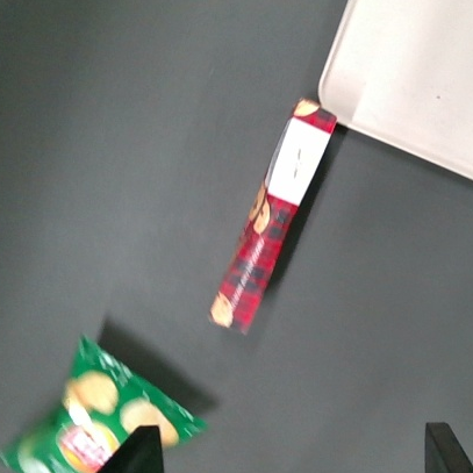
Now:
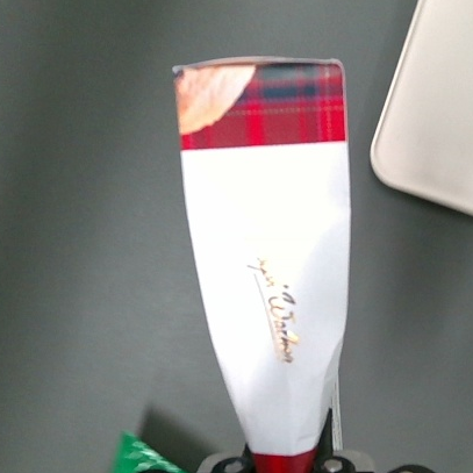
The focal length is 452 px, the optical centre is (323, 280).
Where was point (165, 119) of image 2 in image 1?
[126, 43]
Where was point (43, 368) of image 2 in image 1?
[7, 278]
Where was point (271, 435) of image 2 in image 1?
moved
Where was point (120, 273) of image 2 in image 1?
[81, 191]
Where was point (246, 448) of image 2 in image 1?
on the gripper
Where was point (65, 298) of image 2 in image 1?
[28, 211]
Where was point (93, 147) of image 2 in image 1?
[55, 65]
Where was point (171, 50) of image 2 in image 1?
out of view
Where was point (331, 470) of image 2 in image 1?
on the gripper
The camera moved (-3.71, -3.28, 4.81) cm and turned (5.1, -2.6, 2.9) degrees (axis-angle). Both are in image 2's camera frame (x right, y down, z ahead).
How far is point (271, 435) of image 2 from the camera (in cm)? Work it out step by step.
Same point in image 1: it moved, so can't triangulate
Depth ≈ 11.4 cm
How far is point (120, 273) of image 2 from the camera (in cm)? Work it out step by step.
Same point in image 1: (81, 191)
Lens distortion: small
Without the rotation = (81, 191) rotated by (-5.1, 2.6, -2.9) degrees = (106, 245)
Shift in y = 245 − 273 = -28 px
Pixels from centre = 245 − 280 = -35 px
Depth = (focal length × move down − pixels from centre × move ahead) / shift = (452 × (-3.28) − (-35) × 4.81) / (-28) = (-1482.56 − (-168.35)) / (-28) = -1314.21 / (-28) = 46.9 cm
